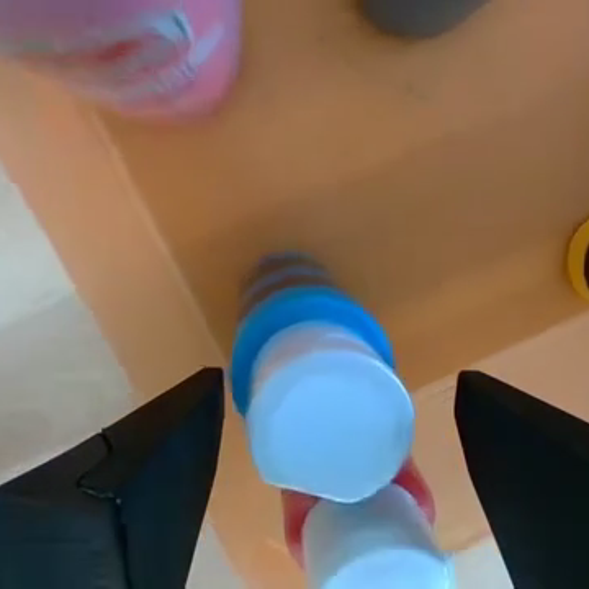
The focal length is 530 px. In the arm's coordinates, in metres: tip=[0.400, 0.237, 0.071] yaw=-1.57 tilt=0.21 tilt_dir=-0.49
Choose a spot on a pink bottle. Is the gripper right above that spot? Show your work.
Pink bottle: pixel (141, 51)
Where the gripper would land: (338, 392)
Error right in the picture ≈ -0.033 m
Error up in the picture ≈ 0.059 m
Picture right, in the arm's axes = (cos(yaw), sin(yaw)) = (cos(-1.57), sin(-1.57)) = (0.001, -1.000)
Picture up, in the arm's axes = (-sin(yaw), cos(yaw)) = (1.000, 0.001)
Move = error right · picture right + error up · picture up = -0.033 · (0.001, -1.000) + 0.059 · (1.000, 0.001) = (0.059, 0.033) m
Goal = tip + move = (0.400, 0.237) + (0.059, 0.033) = (0.459, 0.270) m
Length of the move = √(0.059² + 0.033²) = 0.068 m
Lined up (within 0.02 m)? 0.068 ≥ 0.02, so no
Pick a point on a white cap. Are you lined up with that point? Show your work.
White cap: pixel (329, 416)
Where the gripper would land: (338, 392)
Error right in the picture ≈ -0.006 m
Error up in the picture ≈ 0.005 m (measured parallel to the ground, though from here the point appears below the landing spot)
Picture right, in the arm's axes = (cos(yaw), sin(yaw)) = (cos(-1.57), sin(-1.57)) = (0.001, -1.000)
Picture up, in the arm's axes = (-sin(yaw), cos(yaw)) = (1.000, 0.001)
Move = error right · picture right + error up · picture up = -0.006 · (0.001, -1.000) + 0.005 · (1.000, 0.001) = (0.005, 0.006) m
Goal = tip + move = (0.400, 0.237) + (0.005, 0.006) = (0.405, 0.243) m
Length of the move = √(0.005² + 0.006²) = 0.008 m
Lined up (within 0.02 m)? 0.008 < 0.02, so yes
